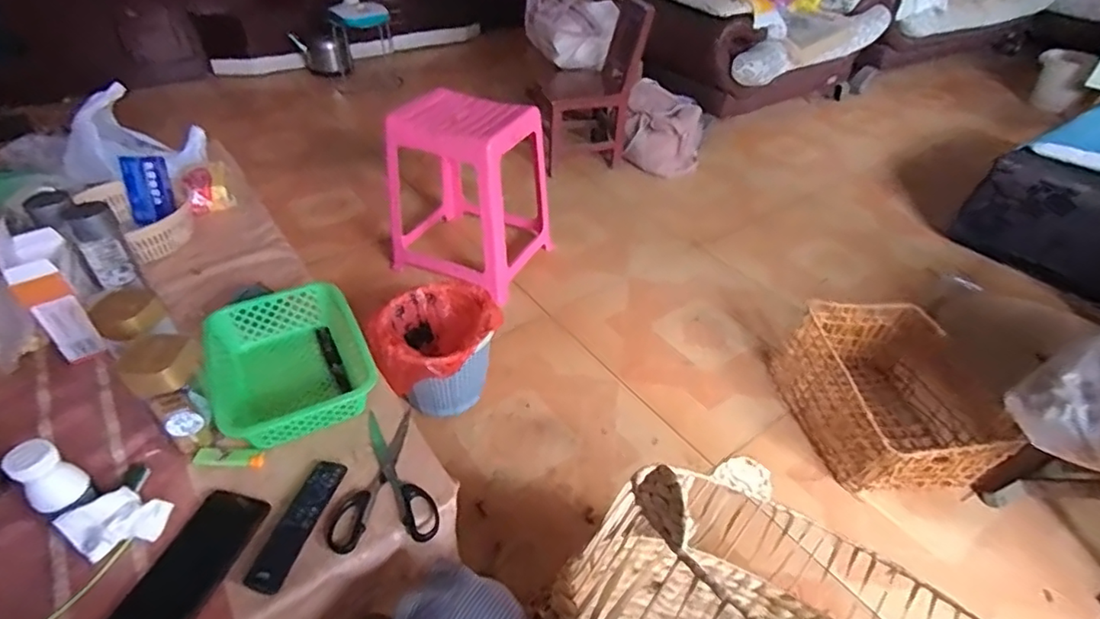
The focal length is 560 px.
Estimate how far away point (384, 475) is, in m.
0.654
